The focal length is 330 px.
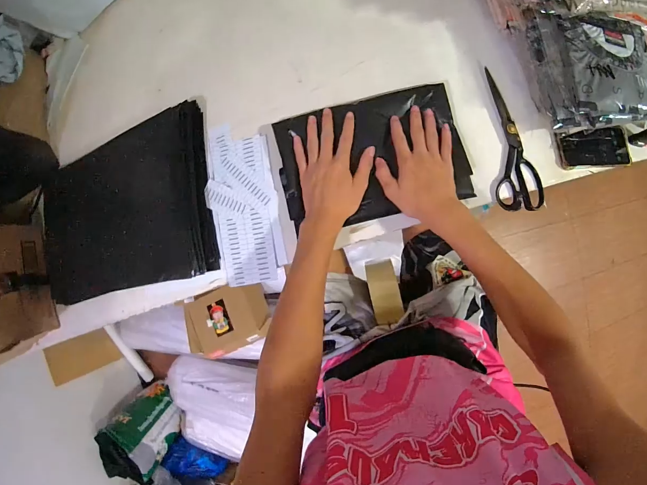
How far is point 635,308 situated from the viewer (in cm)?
101.2

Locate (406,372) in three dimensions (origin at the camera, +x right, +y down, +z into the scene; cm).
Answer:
(9.7, 15.8, 36.6)

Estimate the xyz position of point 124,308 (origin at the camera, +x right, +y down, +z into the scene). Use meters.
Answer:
(-0.399, 0.122, 0.556)

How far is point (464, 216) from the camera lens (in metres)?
0.395

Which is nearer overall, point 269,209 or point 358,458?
point 358,458

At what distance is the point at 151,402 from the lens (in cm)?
127.3

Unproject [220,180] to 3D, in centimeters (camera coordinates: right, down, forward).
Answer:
(-17.3, -10.3, 52.5)

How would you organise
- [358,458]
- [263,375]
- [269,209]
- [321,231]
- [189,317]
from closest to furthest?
[358,458] → [263,375] → [321,231] → [269,209] → [189,317]

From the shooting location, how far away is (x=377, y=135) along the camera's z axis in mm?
458

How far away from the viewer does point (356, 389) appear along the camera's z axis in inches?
14.61

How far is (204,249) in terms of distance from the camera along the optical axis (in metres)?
0.512

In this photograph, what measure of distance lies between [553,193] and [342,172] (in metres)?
1.263

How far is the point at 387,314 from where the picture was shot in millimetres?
518

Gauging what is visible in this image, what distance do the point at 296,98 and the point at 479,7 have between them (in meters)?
0.375

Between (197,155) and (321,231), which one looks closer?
(321,231)

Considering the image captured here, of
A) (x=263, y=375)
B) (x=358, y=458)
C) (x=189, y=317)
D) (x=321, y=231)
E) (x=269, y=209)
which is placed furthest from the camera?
(x=189, y=317)

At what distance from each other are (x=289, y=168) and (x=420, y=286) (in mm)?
286

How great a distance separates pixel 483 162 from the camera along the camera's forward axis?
45.1 cm

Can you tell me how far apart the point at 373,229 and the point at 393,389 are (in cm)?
22.9

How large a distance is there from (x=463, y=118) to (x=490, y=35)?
7.03 inches

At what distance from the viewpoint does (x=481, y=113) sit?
45.0 centimetres

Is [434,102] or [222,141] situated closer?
[434,102]

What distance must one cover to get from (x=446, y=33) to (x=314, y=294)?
0.478 meters
